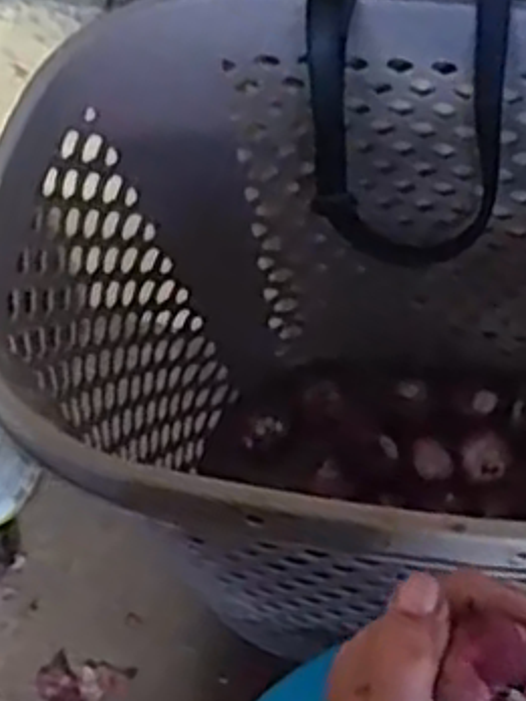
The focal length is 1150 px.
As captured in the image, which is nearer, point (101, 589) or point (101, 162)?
point (101, 162)

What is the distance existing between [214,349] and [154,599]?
0.20 metres

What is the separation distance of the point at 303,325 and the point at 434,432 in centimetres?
13.6

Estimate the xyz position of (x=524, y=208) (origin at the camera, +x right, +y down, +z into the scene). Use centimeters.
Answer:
(17.7, -9.6, 76.6)

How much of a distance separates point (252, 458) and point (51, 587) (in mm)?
189

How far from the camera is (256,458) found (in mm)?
907

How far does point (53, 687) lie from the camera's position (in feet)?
2.86

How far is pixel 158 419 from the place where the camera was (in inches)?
32.65

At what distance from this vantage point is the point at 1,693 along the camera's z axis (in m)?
0.88

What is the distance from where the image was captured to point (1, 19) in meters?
0.75

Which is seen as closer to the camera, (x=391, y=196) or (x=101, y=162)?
(x=101, y=162)

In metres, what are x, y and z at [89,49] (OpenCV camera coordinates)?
(-0.091, -0.160, 0.635)

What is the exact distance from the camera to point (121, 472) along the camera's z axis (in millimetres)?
524

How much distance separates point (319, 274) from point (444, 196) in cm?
13.4

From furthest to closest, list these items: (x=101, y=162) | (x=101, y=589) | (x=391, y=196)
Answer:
1. (x=101, y=589)
2. (x=391, y=196)
3. (x=101, y=162)

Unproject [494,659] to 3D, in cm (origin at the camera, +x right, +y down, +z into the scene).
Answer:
(6.9, 9.2, 33.2)

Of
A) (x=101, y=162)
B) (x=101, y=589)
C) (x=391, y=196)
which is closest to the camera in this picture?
(x=101, y=162)

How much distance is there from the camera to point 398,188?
2.581 feet

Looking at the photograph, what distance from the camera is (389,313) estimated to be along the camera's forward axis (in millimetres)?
920

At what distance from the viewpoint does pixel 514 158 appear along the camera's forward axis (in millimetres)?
726

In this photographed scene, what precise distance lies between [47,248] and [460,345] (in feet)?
1.19

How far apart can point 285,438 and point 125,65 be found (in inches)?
13.91
